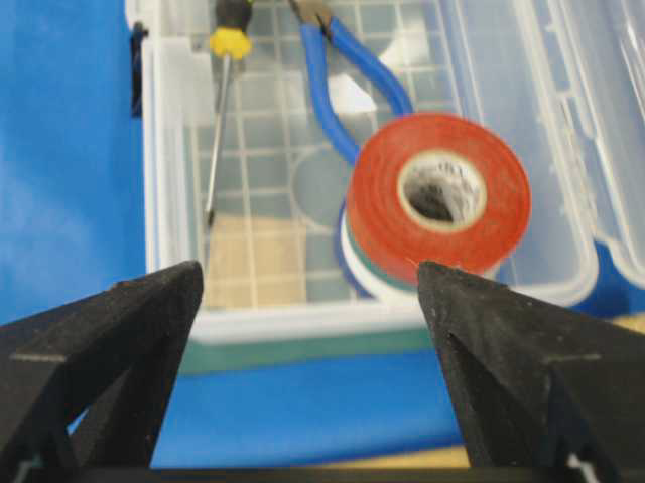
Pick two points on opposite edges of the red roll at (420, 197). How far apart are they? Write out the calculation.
Real size ≈ 7.7 cm
Endpoints: (347, 207), (528, 183)
Size in pixels = √((528 - 347)² + (207 - 183)²) = 183 px
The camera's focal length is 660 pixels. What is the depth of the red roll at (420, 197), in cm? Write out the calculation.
Depth = focal length × real size / size in pixels = 660 × 7.7 / 183 = 27.8 cm
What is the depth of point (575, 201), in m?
0.279
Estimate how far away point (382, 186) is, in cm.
26.6
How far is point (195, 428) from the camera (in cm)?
30.5
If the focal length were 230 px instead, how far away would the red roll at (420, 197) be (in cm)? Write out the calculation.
Depth = focal length × real size / size in pixels = 230 × 7.7 / 183 = 9.7 cm
